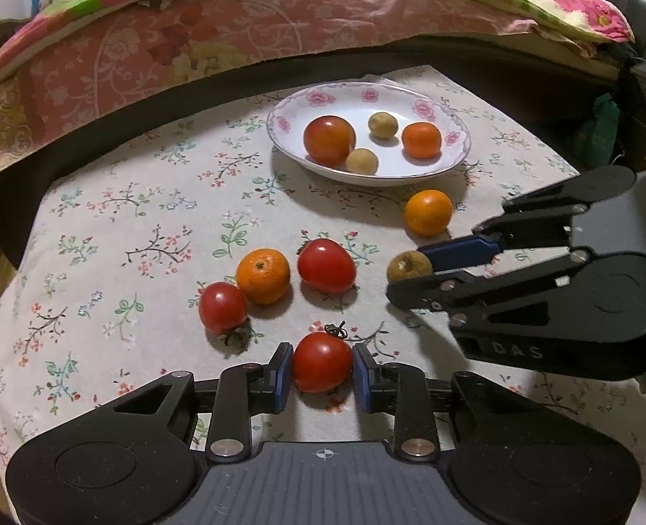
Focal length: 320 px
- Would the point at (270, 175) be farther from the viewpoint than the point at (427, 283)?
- yes
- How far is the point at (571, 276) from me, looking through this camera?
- about 9.5cm
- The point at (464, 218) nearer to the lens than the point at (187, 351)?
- no
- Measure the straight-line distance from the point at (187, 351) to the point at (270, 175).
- about 16.0cm
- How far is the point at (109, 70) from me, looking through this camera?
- about 24.6cm
